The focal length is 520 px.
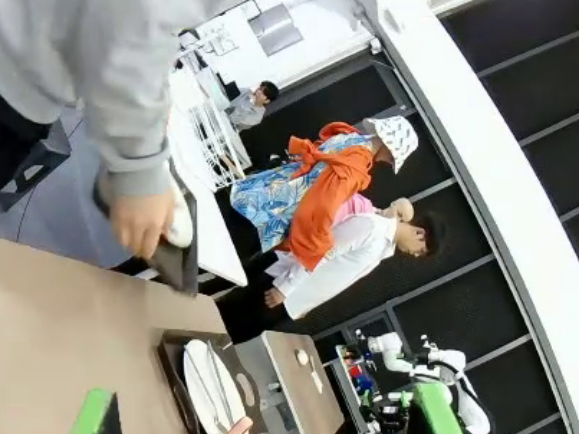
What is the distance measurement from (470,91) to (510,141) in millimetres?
639

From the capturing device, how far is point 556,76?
15.452ft

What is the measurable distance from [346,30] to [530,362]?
3.530 meters

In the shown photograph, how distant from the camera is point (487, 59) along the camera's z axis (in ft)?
16.077

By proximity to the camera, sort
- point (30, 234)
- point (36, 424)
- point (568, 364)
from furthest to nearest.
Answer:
point (568, 364), point (30, 234), point (36, 424)

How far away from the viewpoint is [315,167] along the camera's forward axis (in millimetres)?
2224

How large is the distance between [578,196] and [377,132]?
319.9cm

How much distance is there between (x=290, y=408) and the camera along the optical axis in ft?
7.023

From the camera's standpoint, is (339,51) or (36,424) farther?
(339,51)

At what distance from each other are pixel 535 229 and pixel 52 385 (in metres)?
4.632

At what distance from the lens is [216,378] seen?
40.99 inches

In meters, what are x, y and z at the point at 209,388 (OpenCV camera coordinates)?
(-0.158, 0.340, 0.988)

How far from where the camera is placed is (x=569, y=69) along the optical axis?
184.80 inches

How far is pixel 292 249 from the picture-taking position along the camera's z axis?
2.202 meters

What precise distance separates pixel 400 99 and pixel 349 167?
3.274m

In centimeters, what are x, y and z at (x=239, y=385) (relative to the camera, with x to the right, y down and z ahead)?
(-11.7, 39.8, 118.4)

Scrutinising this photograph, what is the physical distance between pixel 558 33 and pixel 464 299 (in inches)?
117.06

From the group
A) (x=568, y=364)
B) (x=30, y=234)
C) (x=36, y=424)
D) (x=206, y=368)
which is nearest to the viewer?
(x=36, y=424)

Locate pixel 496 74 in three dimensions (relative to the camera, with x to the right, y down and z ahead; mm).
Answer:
(2080, -1450, 4848)

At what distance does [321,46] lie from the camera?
15.463 feet

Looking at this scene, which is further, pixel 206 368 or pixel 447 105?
pixel 447 105

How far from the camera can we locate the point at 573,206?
439.8 cm

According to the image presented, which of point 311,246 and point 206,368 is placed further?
point 311,246
